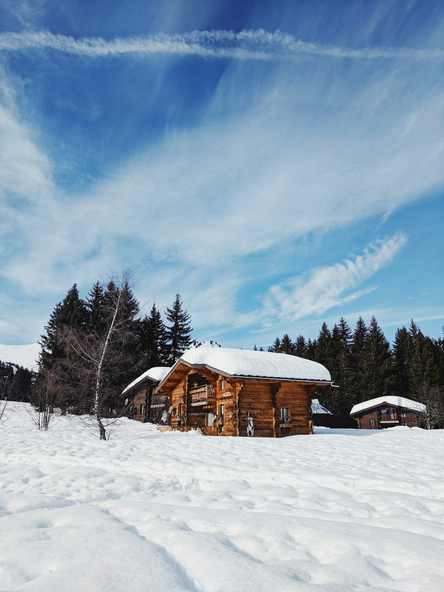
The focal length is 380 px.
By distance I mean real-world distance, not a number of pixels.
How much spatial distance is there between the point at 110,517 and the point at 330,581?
2.67 metres

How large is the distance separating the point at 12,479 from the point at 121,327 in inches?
518

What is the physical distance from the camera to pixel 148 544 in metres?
3.67

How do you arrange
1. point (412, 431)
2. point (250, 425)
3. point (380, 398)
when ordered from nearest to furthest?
point (250, 425), point (412, 431), point (380, 398)

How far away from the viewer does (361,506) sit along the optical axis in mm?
5465

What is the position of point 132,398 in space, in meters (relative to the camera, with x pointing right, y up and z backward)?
(-9.95, -11.51, -42.25)

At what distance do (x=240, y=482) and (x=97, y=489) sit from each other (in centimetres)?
247

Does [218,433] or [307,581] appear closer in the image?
[307,581]

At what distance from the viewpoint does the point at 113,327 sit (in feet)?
60.0

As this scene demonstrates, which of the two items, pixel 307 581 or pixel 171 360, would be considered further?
pixel 171 360

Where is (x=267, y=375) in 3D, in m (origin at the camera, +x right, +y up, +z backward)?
(2.56, -4.50, -21.30)

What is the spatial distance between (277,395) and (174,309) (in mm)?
37641

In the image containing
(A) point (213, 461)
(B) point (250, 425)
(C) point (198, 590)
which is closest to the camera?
(C) point (198, 590)

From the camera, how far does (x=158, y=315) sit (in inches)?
2170

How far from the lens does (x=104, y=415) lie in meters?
32.2

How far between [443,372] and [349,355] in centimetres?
1335

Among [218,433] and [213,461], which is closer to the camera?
[213,461]

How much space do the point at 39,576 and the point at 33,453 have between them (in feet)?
25.3

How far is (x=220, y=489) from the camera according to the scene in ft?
20.9

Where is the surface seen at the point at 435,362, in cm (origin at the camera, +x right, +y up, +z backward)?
(3024, -946, -5353)

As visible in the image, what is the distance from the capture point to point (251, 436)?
2080 centimetres

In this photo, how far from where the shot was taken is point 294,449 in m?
12.5

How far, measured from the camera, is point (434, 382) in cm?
4972
